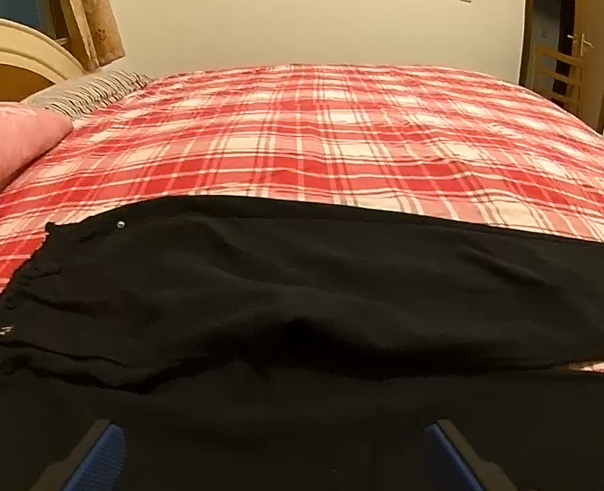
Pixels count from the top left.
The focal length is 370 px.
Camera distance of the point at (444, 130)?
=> 59.9 centimeters
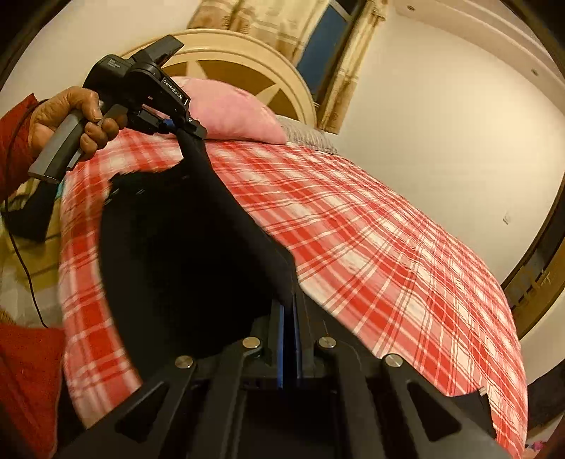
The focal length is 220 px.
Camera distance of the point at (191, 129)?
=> 22.7 centimeters
